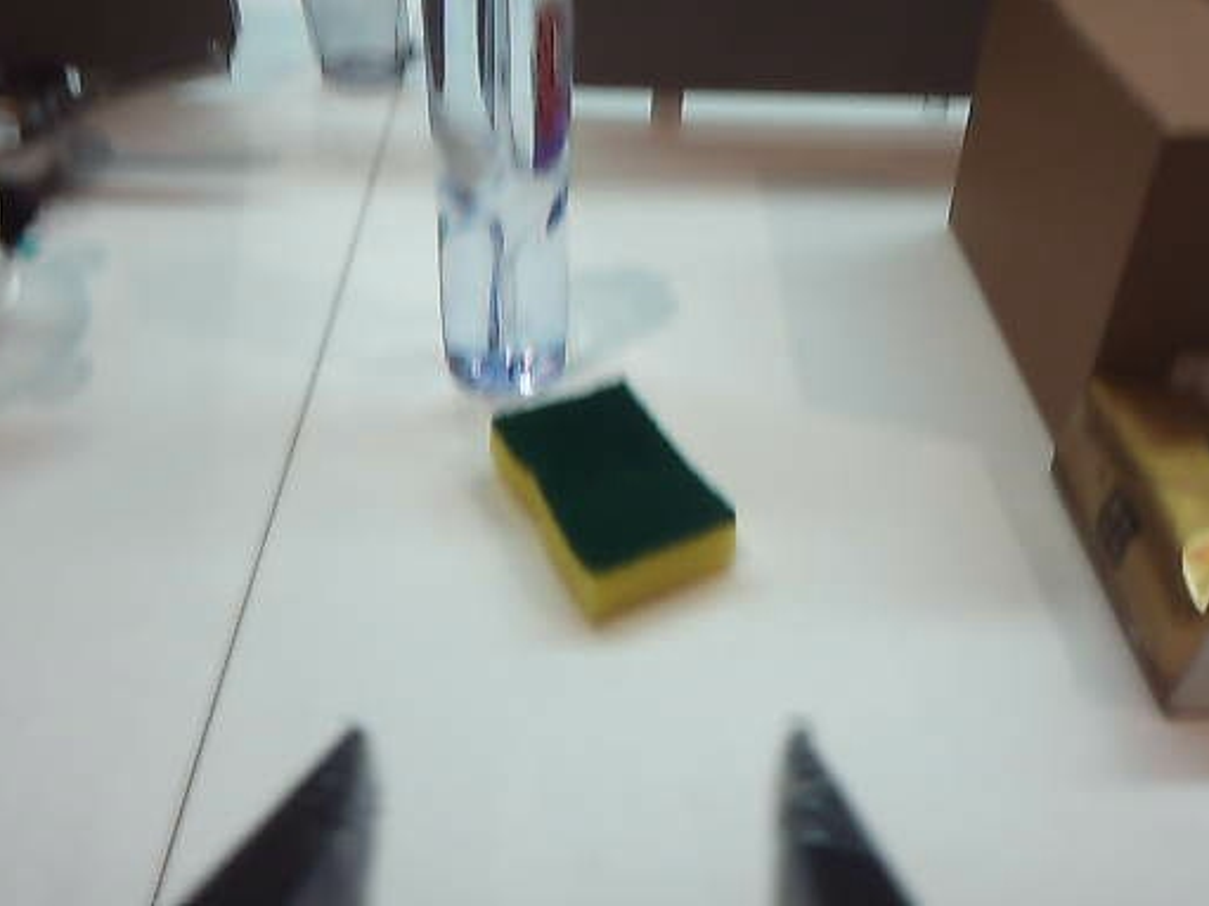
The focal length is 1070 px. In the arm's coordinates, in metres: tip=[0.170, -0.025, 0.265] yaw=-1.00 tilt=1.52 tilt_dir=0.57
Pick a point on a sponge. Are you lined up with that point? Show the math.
Sponge: at (637, 526)
Spot straight below the gripper: below the picture
Offset right in the picture ≈ -0.004 m
Offset up in the picture ≈ 0.270 m
Picture right, in the arm's axes = (cos(yaw), sin(yaw)) = (cos(-1.00), sin(-1.00)) = (0.540, -0.841)
Picture up, in the arm's axes = (-sin(yaw), cos(yaw)) = (0.841, 0.540)
Move = offset right × picture right + offset up × picture up = -0.004 × (0.540, -0.841) + 0.270 × (0.841, 0.540) = (0.225, 0.149) m
New position = tip + move = (0.170, -0.025) + (0.225, 0.149) = (0.395, 0.124) m
Distance to move = √(0.225² + 0.149²) = 0.270 m
Lined up (within 0.02 m)? 0.270 ≥ 0.02, so no
